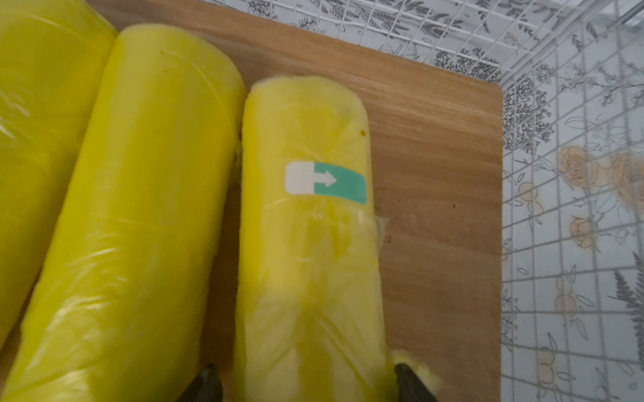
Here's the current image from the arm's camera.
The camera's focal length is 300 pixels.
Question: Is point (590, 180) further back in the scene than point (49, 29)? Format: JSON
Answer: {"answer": true}

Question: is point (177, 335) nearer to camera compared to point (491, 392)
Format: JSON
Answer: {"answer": true}

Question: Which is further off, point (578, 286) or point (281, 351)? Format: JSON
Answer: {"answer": "point (578, 286)"}

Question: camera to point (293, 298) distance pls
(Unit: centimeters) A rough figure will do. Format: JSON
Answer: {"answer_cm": 8}

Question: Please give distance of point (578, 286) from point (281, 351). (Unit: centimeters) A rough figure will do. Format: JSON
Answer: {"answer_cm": 18}

